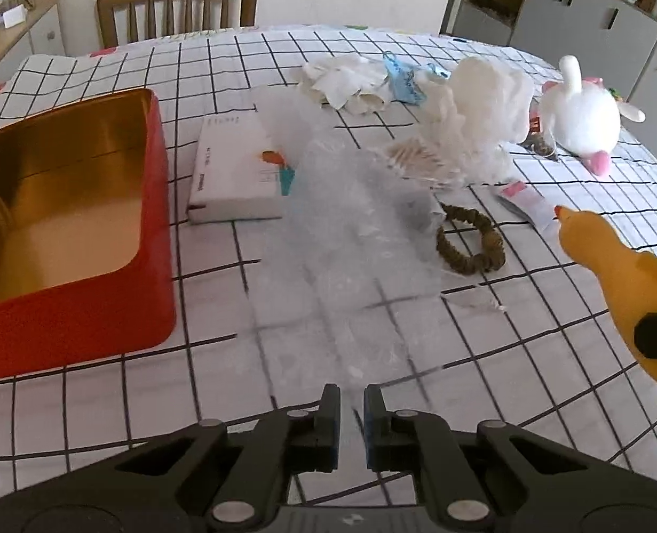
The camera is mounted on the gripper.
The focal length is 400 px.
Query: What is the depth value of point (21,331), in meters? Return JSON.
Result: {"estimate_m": 0.149}
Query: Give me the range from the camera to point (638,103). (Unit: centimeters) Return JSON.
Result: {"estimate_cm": 148.7}
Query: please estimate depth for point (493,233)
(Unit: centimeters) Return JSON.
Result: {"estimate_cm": 26.3}
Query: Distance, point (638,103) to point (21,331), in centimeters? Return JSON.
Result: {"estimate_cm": 237.9}
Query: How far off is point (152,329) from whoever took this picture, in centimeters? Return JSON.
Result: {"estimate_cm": 18.7}
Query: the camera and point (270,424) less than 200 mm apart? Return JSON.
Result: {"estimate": true}
